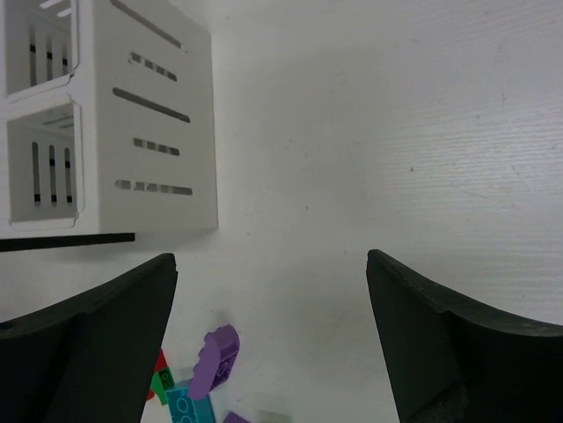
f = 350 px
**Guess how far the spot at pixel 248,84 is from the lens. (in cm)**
31.8

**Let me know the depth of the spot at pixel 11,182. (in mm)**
252

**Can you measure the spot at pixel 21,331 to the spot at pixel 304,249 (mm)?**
234

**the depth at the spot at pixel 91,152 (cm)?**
21.5

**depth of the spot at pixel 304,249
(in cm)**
29.3

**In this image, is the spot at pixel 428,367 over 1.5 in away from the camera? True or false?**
True.

